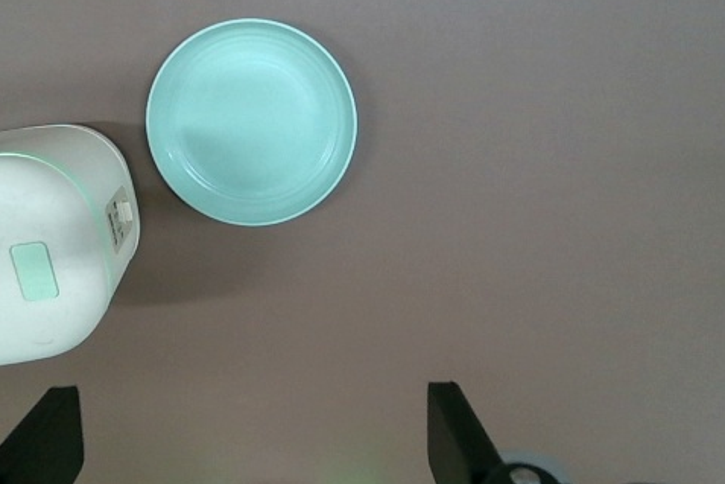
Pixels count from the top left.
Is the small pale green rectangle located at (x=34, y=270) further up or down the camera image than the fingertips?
Up.
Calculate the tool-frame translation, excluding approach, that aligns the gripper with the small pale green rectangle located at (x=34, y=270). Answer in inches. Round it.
Left by 7 inches and down by 2 inches.
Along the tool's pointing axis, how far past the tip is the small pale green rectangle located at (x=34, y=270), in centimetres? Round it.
Around 26 centimetres.
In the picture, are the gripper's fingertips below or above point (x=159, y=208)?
Below.
